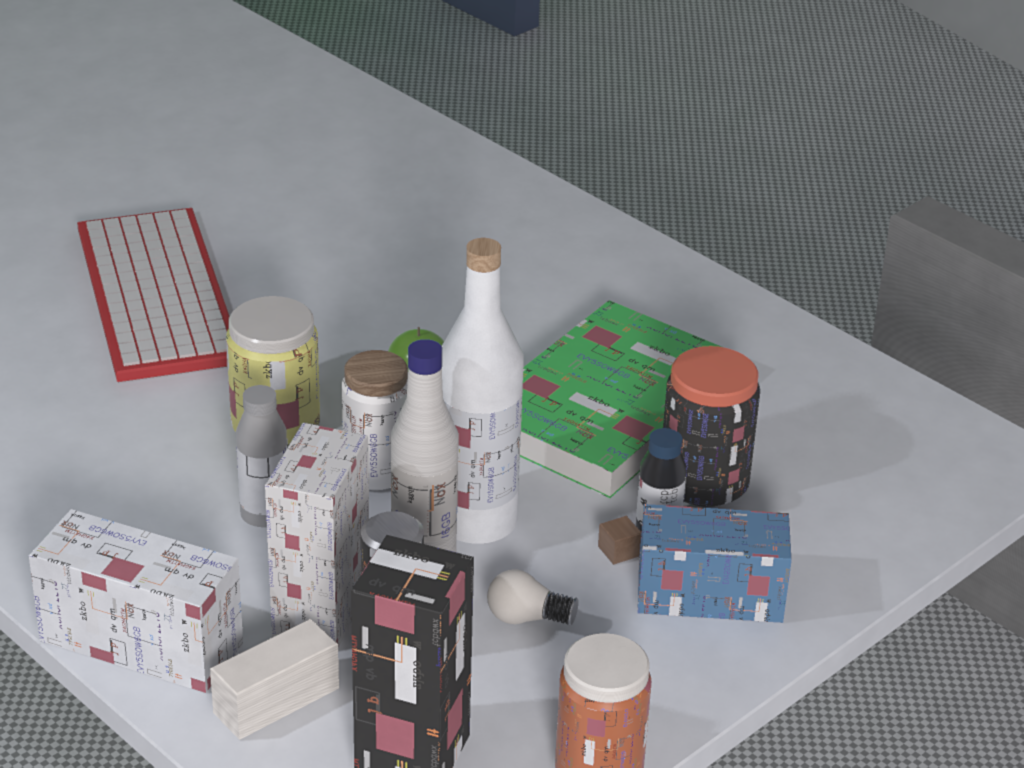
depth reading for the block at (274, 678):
5.9 feet
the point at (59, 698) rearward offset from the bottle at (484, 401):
4.0 feet
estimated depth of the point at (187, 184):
8.3 feet
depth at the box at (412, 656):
5.6 feet
